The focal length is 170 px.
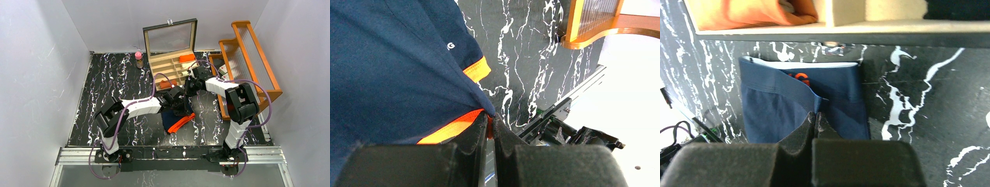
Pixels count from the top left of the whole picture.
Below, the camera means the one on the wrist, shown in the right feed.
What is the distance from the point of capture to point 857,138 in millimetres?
163

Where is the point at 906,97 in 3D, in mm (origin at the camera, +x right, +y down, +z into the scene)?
(62, 2, 128)

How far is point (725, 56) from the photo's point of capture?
258mm

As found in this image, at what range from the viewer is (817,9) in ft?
0.443

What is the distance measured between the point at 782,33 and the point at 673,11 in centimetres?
32.3

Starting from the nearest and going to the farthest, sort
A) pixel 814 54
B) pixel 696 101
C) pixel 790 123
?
pixel 814 54 → pixel 790 123 → pixel 696 101

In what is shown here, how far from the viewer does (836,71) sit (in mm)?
147

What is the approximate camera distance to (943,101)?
115 mm

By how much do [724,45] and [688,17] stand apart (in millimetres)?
94

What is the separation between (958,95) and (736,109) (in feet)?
1.076

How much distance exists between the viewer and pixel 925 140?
0.134 metres

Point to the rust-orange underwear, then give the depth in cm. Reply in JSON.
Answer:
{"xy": [749, 14], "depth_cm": 10.9}

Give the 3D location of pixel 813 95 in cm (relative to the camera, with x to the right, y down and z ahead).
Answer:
(-1.1, 0.0, 16.3)

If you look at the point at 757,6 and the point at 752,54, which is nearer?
the point at 757,6

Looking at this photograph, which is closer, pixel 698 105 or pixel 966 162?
pixel 966 162

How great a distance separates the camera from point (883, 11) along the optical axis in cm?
11.0

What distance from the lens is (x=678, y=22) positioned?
0.991 feet

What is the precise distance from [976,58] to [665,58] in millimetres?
621
